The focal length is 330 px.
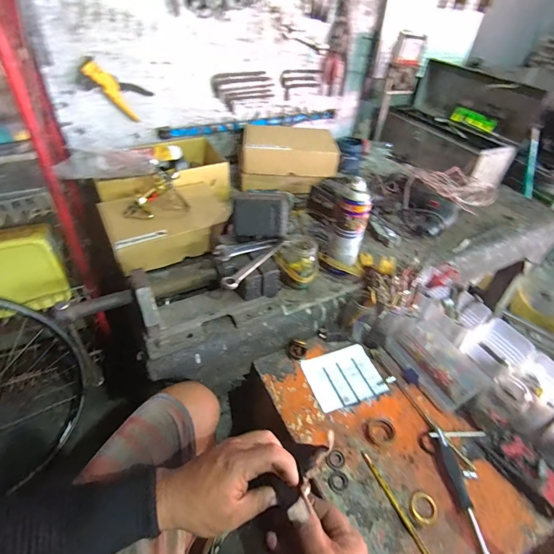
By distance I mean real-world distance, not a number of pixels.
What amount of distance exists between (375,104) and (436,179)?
0.571 m

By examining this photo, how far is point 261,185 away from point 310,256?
412 mm

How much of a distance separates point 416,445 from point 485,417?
137mm

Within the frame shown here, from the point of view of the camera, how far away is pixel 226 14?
86.0 cm

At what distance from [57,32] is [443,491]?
3.850 ft

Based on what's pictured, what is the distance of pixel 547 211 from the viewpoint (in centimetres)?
105.9

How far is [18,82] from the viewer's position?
0.585 m

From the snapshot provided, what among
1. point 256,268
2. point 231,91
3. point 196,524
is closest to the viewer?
point 196,524

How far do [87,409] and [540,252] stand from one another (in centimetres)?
151.7

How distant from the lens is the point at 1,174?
2.398ft

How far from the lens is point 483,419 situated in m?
0.590

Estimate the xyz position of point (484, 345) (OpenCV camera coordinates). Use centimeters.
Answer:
(43.7, 14.2, 69.6)

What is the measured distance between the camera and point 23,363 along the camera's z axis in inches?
43.12

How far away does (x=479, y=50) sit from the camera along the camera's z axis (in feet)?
4.684

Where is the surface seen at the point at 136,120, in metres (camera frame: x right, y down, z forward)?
(-0.390, -0.437, 0.920)

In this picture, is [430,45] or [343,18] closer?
[343,18]

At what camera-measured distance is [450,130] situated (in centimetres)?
124.5

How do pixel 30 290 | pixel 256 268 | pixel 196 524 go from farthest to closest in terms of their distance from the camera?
1. pixel 30 290
2. pixel 256 268
3. pixel 196 524

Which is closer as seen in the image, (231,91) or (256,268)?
(256,268)

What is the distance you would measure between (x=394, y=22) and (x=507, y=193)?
28.31 inches

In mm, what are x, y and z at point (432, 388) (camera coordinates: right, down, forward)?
(296, 210, 634)

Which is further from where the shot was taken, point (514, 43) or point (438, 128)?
point (514, 43)

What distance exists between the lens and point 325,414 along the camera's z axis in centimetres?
59.9
